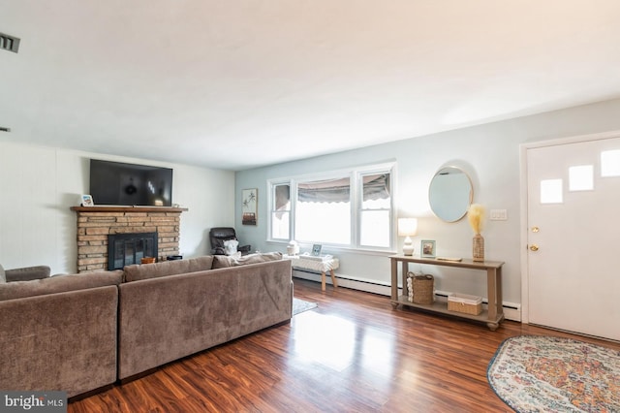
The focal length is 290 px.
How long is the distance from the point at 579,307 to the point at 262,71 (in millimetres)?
3875

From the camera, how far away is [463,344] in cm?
273

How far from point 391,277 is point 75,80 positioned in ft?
13.1

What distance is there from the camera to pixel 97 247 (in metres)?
5.04

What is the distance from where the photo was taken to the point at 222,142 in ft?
14.5

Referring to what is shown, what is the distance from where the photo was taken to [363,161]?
15.6 feet

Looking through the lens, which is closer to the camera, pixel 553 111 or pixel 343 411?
pixel 343 411

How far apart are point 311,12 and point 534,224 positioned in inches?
129

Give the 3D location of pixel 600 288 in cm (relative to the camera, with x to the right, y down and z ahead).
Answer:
(290, 82, 285)

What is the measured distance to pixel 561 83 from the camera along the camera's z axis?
2.48 m

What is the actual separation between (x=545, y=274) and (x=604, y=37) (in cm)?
237

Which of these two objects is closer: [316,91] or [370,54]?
[370,54]

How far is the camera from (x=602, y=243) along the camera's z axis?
2855mm

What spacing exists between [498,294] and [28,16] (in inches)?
183

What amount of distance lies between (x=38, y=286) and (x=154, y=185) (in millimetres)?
4284

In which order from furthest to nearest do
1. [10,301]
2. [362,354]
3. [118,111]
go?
[118,111], [362,354], [10,301]

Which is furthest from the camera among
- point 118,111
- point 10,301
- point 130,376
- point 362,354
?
point 118,111

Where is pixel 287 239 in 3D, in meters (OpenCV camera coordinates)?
(-0.48, 0.71, 6.04)

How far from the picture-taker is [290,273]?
11.0ft

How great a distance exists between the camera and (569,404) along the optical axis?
1.83 metres

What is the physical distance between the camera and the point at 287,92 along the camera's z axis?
2654 millimetres

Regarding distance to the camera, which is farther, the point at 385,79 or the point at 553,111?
the point at 553,111

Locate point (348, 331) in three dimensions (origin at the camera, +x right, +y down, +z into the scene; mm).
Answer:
(411, 1336, 3059)
